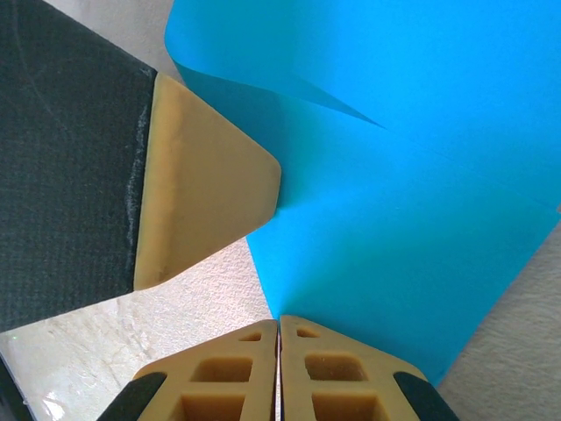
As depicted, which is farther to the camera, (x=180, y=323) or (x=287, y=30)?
(x=180, y=323)

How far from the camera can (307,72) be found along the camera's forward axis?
78 millimetres

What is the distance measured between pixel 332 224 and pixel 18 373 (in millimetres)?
347

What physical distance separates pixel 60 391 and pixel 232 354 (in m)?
0.232

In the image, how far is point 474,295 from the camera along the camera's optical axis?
6.5cm

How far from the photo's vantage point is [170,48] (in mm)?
103

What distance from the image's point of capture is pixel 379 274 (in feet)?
0.249

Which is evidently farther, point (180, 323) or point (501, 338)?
point (180, 323)

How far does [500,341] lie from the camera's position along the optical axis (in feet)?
0.209

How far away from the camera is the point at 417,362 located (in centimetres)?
7.4

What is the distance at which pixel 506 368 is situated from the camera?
64 mm

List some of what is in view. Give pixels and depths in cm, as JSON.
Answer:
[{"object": "paper", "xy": [351, 246], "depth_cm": 7.9}]

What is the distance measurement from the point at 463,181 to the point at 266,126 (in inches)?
1.84

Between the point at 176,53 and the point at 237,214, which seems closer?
the point at 237,214

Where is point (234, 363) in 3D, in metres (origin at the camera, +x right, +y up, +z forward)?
(-0.009, -0.033, 0.072)

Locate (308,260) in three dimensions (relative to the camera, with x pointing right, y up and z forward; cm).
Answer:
(0.7, -1.3, 8.7)

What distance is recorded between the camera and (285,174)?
86 mm
